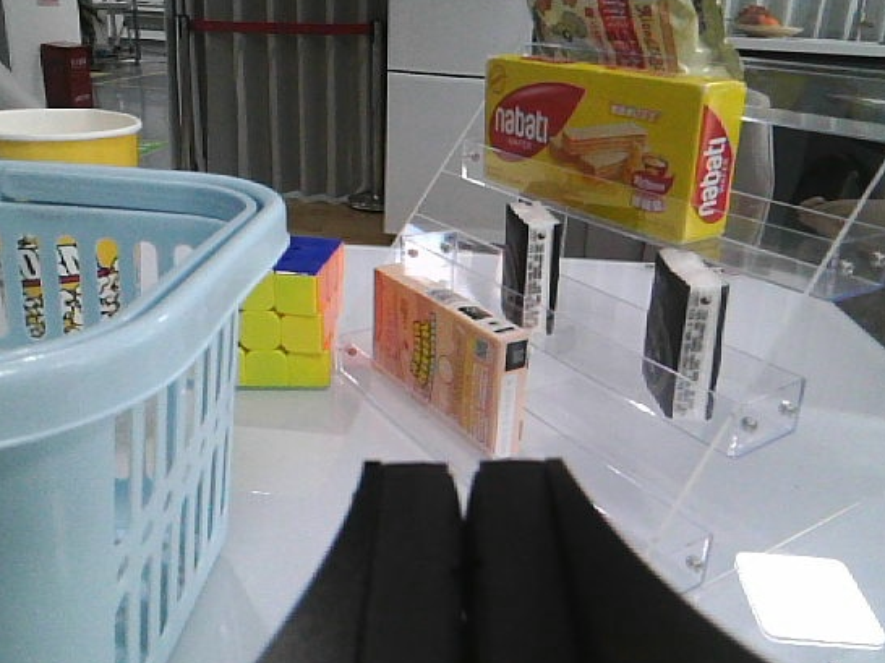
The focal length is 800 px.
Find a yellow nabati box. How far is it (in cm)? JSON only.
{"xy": [616, 135], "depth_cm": 48.7}
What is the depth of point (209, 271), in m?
0.259
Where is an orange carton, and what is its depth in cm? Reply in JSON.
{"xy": [451, 355], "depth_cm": 51.5}
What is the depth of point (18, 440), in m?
0.191
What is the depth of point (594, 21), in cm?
53.8
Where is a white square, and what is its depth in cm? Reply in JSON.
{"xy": [811, 598], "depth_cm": 40.4}
